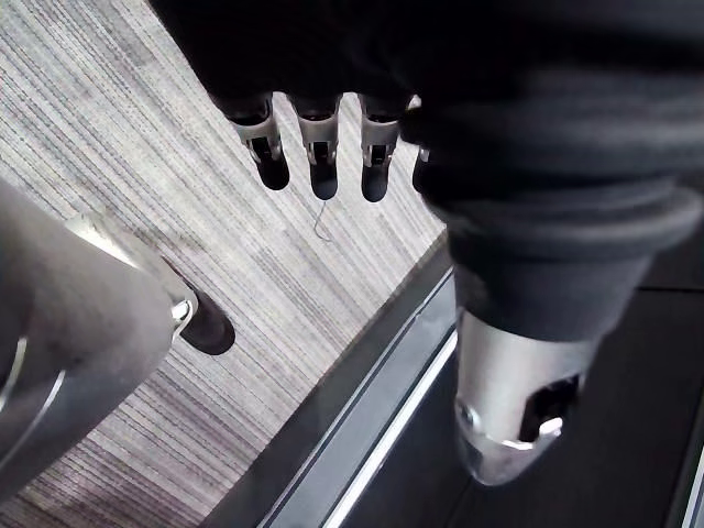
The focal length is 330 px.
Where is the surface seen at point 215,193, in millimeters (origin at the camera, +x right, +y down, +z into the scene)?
(-238, -131, 543)

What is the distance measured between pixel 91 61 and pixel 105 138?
0.348 ft

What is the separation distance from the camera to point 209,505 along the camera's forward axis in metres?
0.518

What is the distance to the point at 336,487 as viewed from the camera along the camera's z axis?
1.602 feet

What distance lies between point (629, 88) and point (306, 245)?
1.961ft

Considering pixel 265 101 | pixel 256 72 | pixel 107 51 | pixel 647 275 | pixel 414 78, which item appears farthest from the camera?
pixel 647 275

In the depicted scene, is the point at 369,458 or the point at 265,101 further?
the point at 369,458

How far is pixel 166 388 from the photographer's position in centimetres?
49.5

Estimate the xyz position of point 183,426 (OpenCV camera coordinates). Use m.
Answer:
(-0.270, 0.231, 0.505)

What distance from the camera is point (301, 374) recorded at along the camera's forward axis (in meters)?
0.612

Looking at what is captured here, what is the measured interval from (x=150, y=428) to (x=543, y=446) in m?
0.555

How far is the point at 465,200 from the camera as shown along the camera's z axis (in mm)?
67

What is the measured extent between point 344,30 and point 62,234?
0.137 m

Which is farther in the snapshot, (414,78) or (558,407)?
(558,407)

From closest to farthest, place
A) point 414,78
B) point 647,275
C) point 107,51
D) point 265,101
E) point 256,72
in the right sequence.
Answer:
point 414,78 → point 256,72 → point 265,101 → point 107,51 → point 647,275

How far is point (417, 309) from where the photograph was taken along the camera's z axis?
0.606m

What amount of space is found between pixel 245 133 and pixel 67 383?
115mm

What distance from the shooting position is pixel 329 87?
0.277ft

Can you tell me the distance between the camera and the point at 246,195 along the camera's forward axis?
22.44 inches

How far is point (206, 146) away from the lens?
21.12 inches

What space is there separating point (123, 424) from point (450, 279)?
567 mm

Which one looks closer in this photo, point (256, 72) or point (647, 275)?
point (256, 72)

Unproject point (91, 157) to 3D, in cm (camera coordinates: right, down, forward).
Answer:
(-37.1, -15.9, 45.8)
